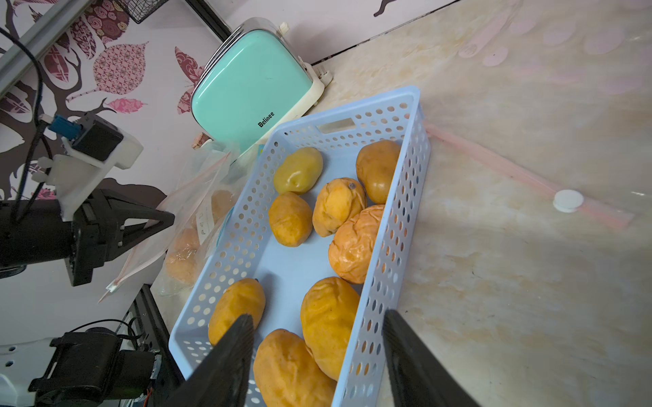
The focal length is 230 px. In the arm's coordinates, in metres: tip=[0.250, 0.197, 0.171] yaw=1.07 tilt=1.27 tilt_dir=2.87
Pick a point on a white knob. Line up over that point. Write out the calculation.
White knob: pixel (569, 199)
Where the gripper would land: (430, 370)
Error right in the picture: about 0.143 m
Error up in the picture: about 0.097 m
Picture right, in the arm's axes = (cos(yaw), sin(yaw)) = (cos(1.07), sin(1.07)) = (0.480, 0.877)
Picture up, in the arm's axes = (-sin(yaw), cos(yaw)) = (-0.877, 0.480)
Move = error right * picture right + error up * picture up = 0.143 * (0.480, 0.877) + 0.097 * (-0.877, 0.480) = (-0.016, 0.172) m
New position = tip + move = (0.250, 0.197) + (-0.016, 0.172) = (0.234, 0.369) m
Distance to move = sqrt((-0.016)^2 + 0.172^2) = 0.173 m
Lined up before moving (within 0.02 m)? 0.173 >= 0.02, so no
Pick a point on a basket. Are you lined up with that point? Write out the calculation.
Basket: pixel (385, 116)
Where the gripper would land: (430, 370)
Error right in the picture: about 0.041 m (measured parallel to the ground, though from here the point appears left of the landing spot)
Error up in the picture: about 0.216 m
Picture right, in the arm's axes = (cos(yaw), sin(yaw)) = (cos(1.07), sin(1.07)) = (0.480, 0.877)
Picture up, in the arm's axes = (-sin(yaw), cos(yaw)) = (-0.877, 0.480)
Move = error right * picture right + error up * picture up = 0.041 * (0.480, 0.877) + 0.216 * (-0.877, 0.480) = (-0.170, 0.140) m
New position = tip + move = (0.250, 0.197) + (-0.170, 0.140) = (0.080, 0.337) m
Distance to move = sqrt((-0.170)^2 + 0.140^2) = 0.220 m
Lined up (within 0.02 m)? 0.220 >= 0.02, so no
